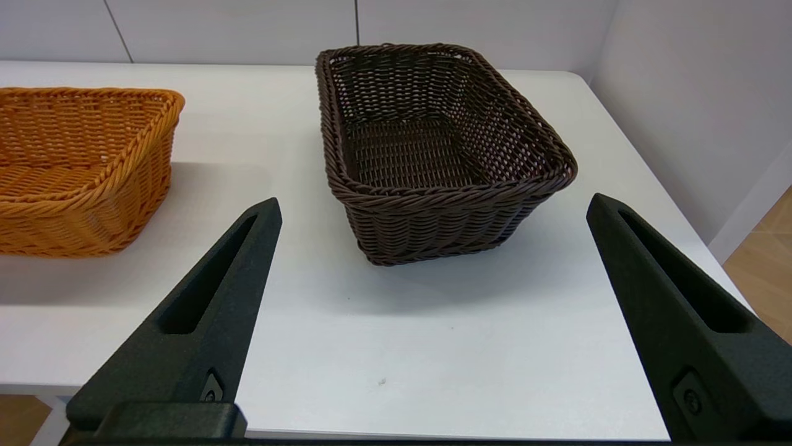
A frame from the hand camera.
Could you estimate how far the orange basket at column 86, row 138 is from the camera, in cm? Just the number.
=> 47.2
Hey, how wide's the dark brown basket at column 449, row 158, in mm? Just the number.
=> 214
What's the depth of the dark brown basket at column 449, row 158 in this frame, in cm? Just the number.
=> 50.1
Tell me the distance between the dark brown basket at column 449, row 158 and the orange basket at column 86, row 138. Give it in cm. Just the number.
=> 43.6
